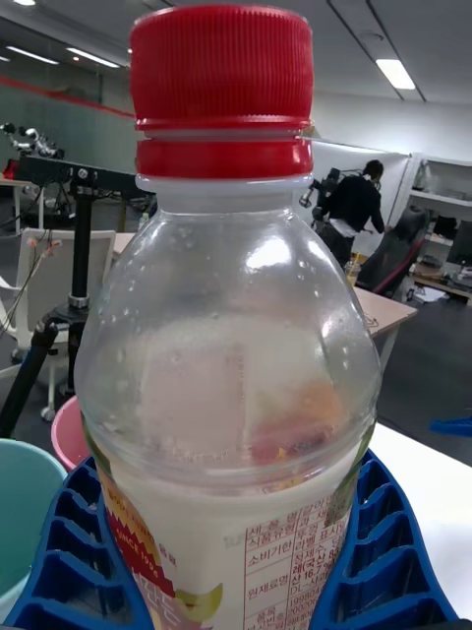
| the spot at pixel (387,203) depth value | 565 centimeters. |
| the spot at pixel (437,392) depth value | 300 centimeters. |
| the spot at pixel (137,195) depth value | 76 centimeters. |
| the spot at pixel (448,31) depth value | 364 centimeters. |
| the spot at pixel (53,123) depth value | 672 centimeters. |
